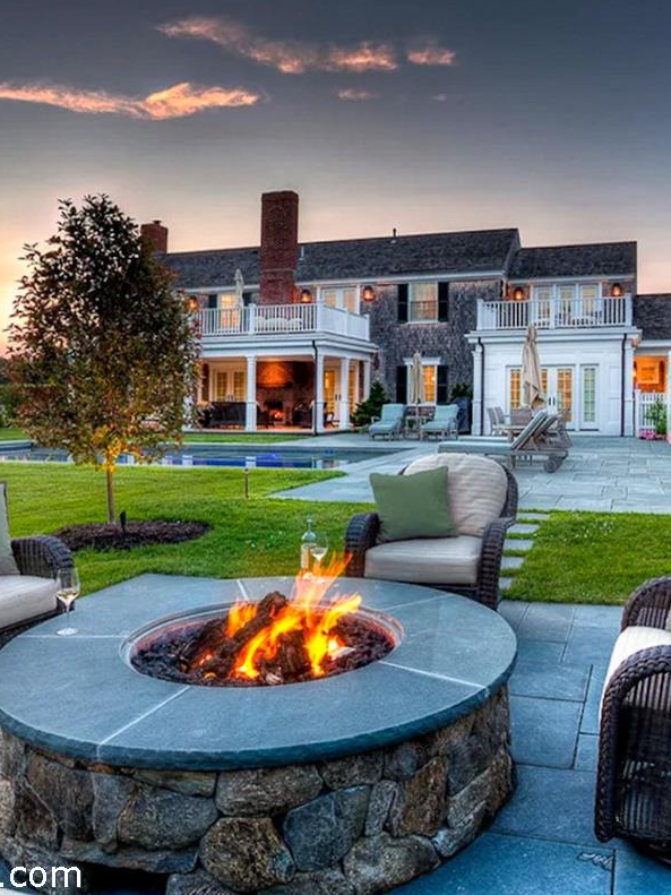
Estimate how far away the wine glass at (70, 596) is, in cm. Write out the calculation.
Endpoints: (69, 566), (69, 635)
True size ≈ 31.5 cm
Size in pixels = 635 - 566 = 69 px
Focal length ≈ 700 px
Depth = focal length × true size / size in pixels = 700 × 31.5 / 69 = 319.6 cm
